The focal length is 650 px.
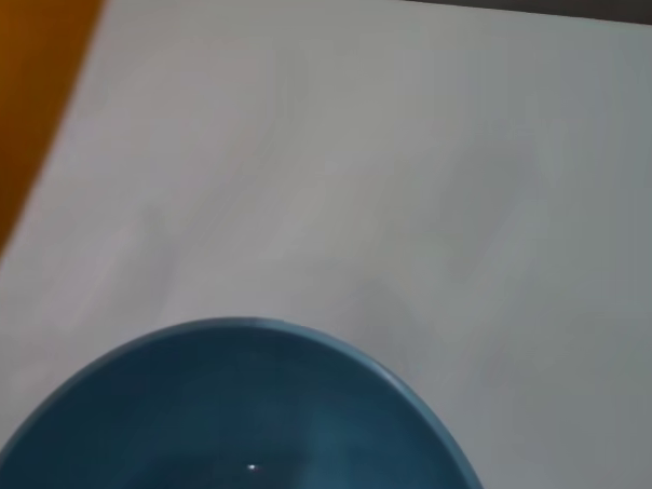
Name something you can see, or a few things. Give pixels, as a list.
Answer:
- banana [17,111]

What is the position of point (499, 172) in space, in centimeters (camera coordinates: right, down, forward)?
(9.8, -4.1, 37.1)

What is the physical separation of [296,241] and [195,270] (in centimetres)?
6.0

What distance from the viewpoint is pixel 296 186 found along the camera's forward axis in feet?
1.310

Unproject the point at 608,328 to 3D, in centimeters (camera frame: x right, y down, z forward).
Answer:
(13.0, 3.9, 30.3)

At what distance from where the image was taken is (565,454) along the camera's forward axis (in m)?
0.276

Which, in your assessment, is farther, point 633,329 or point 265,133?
point 265,133

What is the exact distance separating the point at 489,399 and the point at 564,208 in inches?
4.50

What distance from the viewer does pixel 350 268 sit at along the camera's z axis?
1.161ft

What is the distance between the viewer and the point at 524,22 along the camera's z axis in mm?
444

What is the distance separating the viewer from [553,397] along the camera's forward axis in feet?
0.953

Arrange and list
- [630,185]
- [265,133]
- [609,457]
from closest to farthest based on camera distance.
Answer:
1. [609,457]
2. [630,185]
3. [265,133]

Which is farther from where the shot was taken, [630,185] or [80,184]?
[80,184]

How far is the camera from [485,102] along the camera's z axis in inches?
15.98

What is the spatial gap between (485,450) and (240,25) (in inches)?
14.83

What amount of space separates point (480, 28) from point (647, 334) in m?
0.244

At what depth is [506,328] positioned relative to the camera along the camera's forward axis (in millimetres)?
314

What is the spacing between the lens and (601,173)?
1.165 ft
